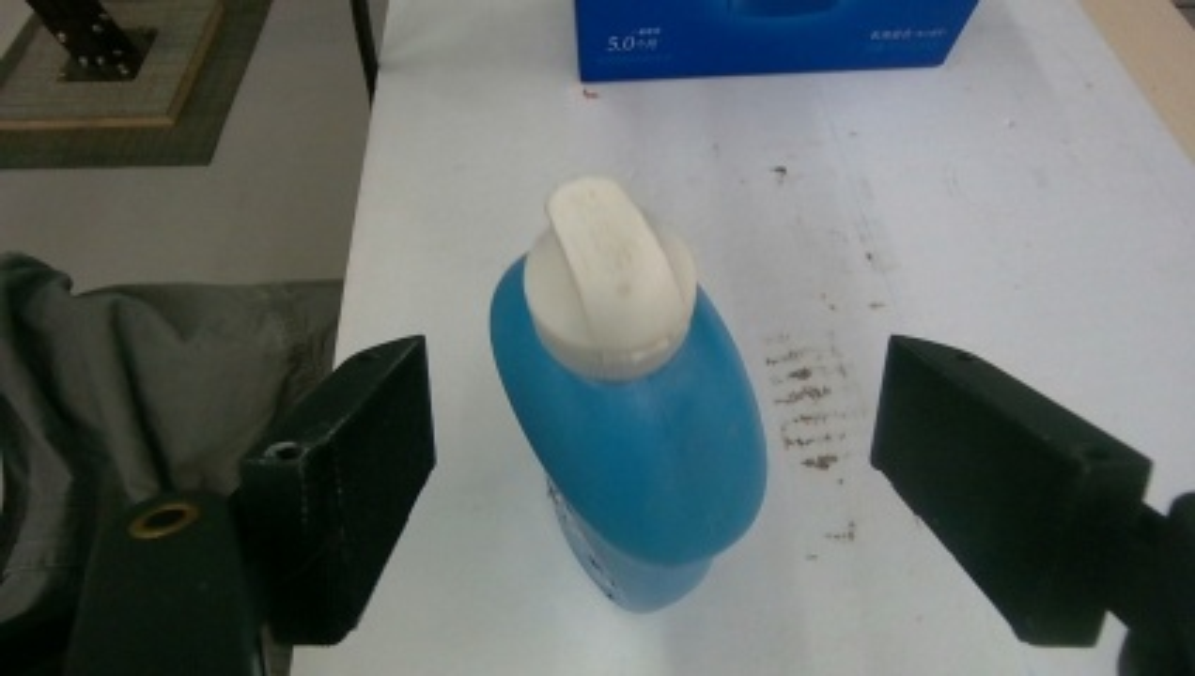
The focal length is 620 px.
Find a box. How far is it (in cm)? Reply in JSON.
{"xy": [644, 38], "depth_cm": 38.0}
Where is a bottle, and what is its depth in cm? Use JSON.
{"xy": [607, 443], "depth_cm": 13.1}
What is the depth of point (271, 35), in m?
1.516
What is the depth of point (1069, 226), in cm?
34.5
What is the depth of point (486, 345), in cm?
32.0
